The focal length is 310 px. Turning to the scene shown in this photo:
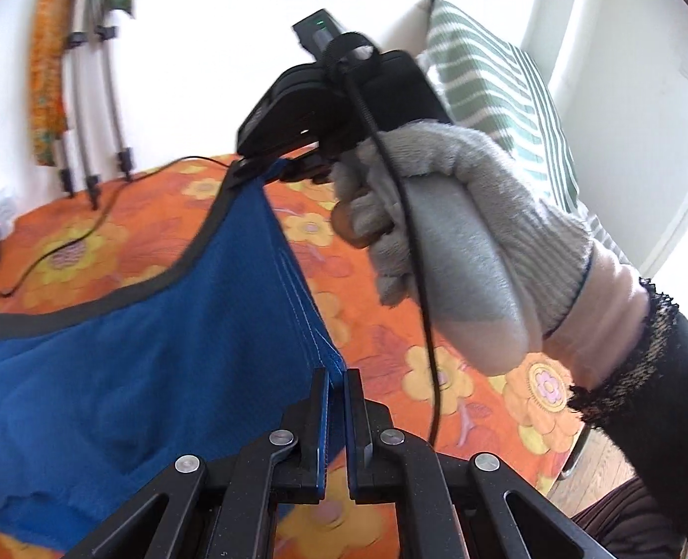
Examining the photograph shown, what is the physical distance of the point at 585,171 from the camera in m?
0.753

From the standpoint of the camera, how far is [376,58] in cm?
12.2

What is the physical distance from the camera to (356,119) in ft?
0.435

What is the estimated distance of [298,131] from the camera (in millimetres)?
151

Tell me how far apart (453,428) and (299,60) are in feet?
1.889

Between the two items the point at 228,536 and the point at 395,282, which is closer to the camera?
the point at 228,536

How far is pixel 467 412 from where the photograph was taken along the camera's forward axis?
226 millimetres

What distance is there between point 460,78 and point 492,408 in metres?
0.557

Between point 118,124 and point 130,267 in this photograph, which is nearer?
point 130,267

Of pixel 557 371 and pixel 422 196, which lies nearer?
pixel 422 196

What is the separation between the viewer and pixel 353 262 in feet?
1.095

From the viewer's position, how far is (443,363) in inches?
10.20

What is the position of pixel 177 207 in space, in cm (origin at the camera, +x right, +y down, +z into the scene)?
(-21.4, -9.6, 34.5)

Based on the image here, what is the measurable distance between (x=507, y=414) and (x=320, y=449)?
236 millimetres

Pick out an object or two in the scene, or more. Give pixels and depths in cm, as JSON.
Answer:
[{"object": "dark grey waistband", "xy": [94, 307], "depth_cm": 21.0}, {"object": "orange flowered bedspread", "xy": [381, 327], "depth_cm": 27.6}, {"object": "green striped pillow", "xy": [500, 98], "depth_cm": 46.1}]

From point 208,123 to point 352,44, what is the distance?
402 millimetres

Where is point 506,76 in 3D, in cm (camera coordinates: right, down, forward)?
(37.1, -47.0, 50.7)

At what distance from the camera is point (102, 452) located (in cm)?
13.0
